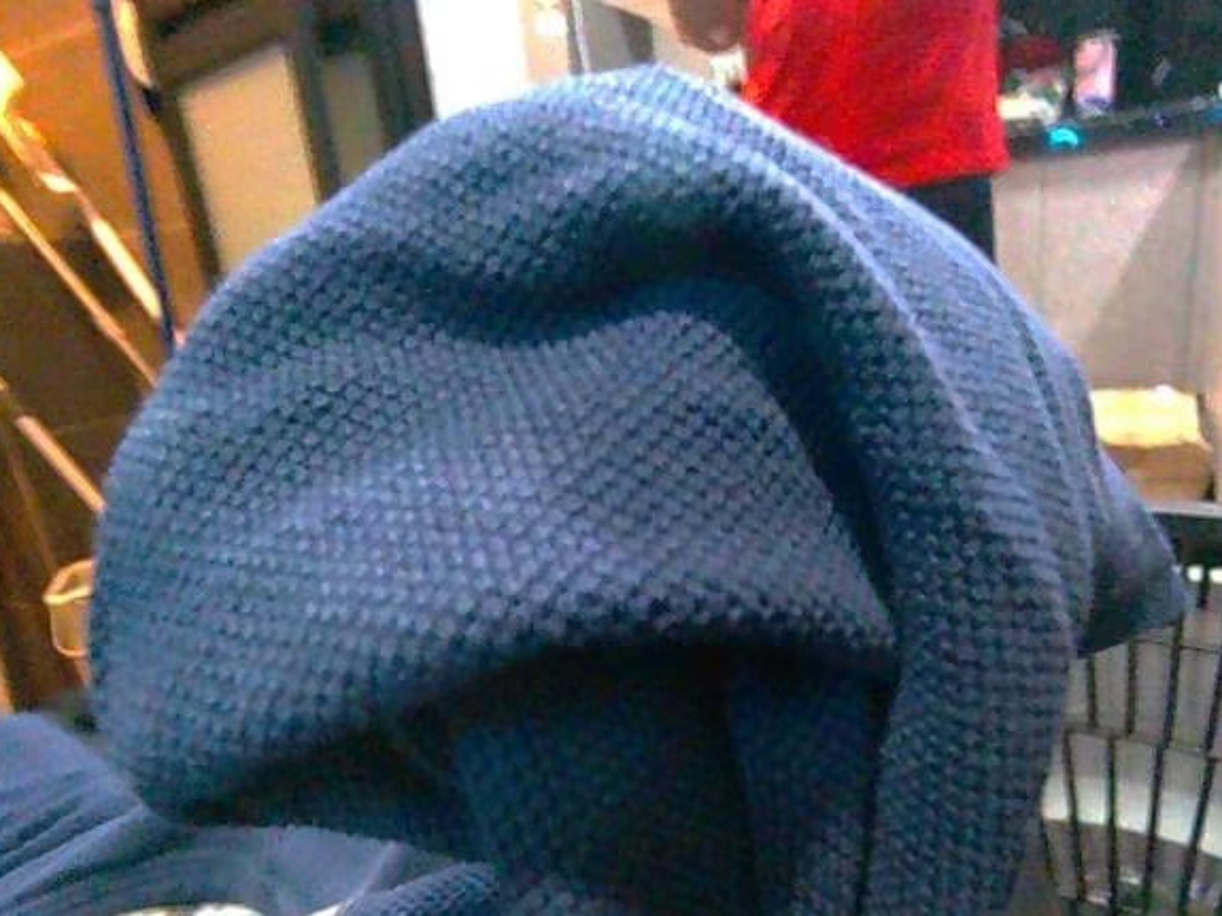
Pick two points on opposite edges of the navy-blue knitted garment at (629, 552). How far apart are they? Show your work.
True span ≈ 6.6 cm
Edge pixels: (200, 322), (1043, 774)
Span in the image = √((1043 − 200)² + (774 − 322)²) = 957 px
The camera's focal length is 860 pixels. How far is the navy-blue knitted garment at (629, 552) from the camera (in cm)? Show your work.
Distance = focal length × true span ÷ span in the image = 860 × 6.6 ÷ 957 = 5.9 cm
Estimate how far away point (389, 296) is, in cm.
6.1
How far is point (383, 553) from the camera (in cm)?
5.6
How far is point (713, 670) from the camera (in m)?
0.062
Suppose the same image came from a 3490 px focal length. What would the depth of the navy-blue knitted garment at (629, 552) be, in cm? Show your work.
Distance = focal length × true span ÷ span in the image = 3490 × 6.6 ÷ 957 = 24.1 cm
